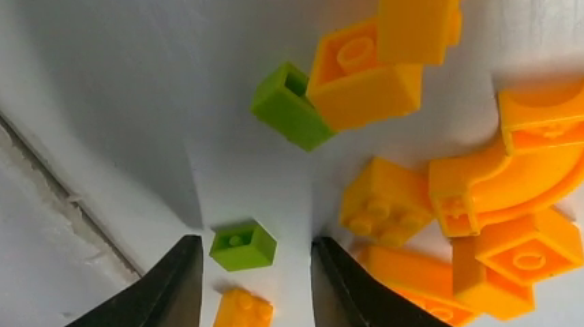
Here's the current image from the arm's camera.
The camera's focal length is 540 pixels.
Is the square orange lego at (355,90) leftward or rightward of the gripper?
right
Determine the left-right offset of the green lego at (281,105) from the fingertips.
right: 0.6 cm
